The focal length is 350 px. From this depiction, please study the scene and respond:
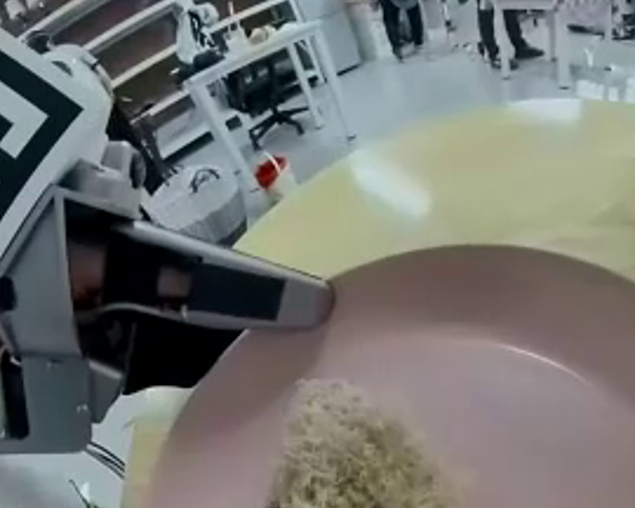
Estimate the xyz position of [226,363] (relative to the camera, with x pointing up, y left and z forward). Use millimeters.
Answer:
(-54, 47, 171)

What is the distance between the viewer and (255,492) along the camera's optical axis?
0.142m

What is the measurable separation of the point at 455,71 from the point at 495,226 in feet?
10.967

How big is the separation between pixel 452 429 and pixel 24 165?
0.189m

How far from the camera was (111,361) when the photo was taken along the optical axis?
14.0 cm

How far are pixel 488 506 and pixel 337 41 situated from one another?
4.520 meters

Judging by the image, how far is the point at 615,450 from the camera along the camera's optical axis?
0.100 m

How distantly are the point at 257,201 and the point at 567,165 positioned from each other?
1890mm

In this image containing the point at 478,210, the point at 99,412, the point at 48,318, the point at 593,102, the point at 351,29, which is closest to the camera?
the point at 48,318

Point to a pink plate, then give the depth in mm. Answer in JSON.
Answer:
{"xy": [579, 422], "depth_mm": 116}

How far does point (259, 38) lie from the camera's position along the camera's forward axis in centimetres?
200.0

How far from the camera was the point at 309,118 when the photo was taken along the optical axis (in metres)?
2.939

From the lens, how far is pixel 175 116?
3.506 meters

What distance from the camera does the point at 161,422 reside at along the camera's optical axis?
0.197m

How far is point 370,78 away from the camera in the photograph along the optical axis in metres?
3.469

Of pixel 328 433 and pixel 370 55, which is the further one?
pixel 370 55

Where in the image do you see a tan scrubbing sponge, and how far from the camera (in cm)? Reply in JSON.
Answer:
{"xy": [330, 480], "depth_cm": 9.5}

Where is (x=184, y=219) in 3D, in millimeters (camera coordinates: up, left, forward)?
(159, 567, 1503)

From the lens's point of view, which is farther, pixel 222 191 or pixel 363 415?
pixel 222 191
